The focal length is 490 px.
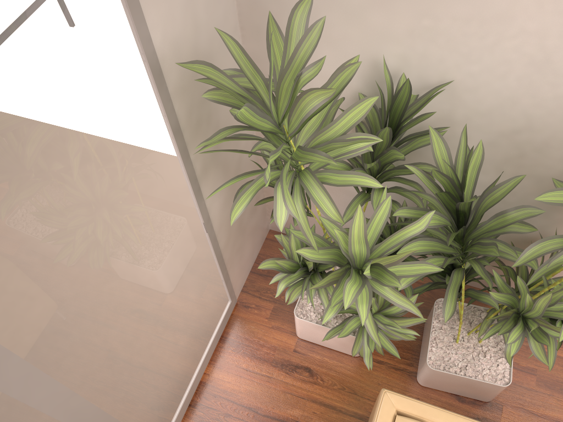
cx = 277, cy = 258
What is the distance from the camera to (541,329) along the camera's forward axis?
1631 mm

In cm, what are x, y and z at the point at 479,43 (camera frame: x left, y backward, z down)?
(-74, -177, -78)

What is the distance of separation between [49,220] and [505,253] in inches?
61.2

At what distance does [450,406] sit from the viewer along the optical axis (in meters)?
2.72

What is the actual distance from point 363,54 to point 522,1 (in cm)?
60

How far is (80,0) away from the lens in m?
1.21

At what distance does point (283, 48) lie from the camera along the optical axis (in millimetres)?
1475

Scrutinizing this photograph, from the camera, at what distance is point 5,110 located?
110 centimetres

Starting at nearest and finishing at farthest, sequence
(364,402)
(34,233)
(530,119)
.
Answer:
1. (34,233)
2. (530,119)
3. (364,402)

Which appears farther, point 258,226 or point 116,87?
point 258,226

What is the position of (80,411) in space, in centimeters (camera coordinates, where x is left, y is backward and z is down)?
(70, -173, 55)

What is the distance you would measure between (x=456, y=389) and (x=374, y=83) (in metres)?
1.68

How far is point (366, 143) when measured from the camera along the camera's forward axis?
159cm

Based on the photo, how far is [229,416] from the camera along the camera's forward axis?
278 cm

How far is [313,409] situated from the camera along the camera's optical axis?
2.76 meters

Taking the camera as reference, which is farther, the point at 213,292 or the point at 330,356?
the point at 330,356

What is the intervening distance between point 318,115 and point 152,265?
0.89 m

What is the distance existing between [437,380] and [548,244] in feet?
4.44

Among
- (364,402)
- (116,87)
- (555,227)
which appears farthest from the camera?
(364,402)

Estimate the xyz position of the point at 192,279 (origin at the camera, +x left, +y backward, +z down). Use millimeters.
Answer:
(418, -2361, 106)

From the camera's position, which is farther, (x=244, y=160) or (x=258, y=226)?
(x=258, y=226)

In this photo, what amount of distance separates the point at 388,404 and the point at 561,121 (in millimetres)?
1314

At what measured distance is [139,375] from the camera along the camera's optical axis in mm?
2115
